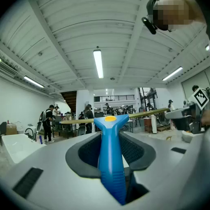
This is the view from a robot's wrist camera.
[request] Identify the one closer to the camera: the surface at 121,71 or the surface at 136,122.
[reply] surface at 121,71
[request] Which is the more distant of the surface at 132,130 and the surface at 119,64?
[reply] surface at 132,130
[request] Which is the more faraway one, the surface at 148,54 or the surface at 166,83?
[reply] surface at 166,83
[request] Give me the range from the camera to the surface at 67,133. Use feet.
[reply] 8.3
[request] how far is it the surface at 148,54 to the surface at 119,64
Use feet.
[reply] 3.4
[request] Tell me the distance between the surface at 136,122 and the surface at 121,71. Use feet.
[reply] 10.3
